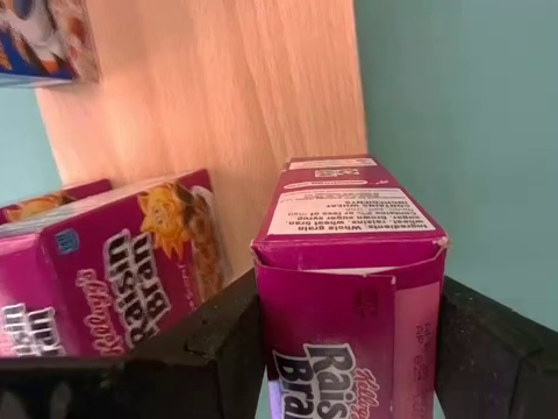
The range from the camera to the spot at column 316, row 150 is 209 mm.
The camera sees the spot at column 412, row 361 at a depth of 80 mm.
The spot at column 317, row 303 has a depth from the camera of 78 mm.
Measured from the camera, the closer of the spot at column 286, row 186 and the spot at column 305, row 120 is the spot at column 286, row 186.
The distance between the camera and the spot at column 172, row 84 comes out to 218 mm.
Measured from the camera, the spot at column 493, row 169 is 230 mm away.
